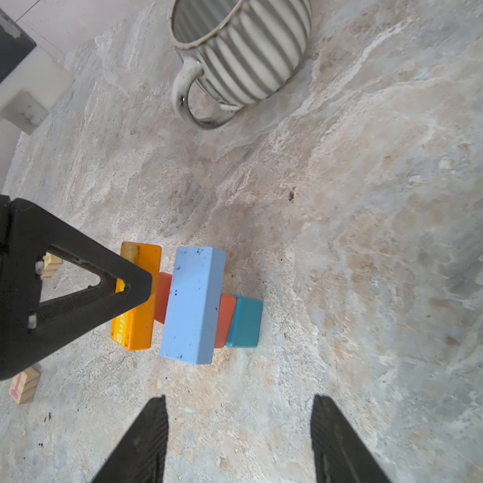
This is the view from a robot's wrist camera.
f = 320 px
Lateral shift needed to align the end effector with the light blue brick seen at (192, 313)?
[a] right by 2.3 centimetres
[b] left by 2.3 centimetres
Answer:
b
How far off are the gripper fingertips from the grey ribbed mug?
[a] 12.1 centimetres
[b] 20.4 centimetres
Answer:
b
Measure how far the teal block seen at (249, 309) is from the gripper's fingertips.
[a] 11.4 centimetres
[b] 4.3 centimetres
[c] 7.0 centimetres
[d] 18.6 centimetres
Answer:
a
Suppose you drive the end effector forward by 20 centimetres. Would you still come up short of the light blue brick seen at (192, 313)?
[a] No
[b] Yes
Answer:
a
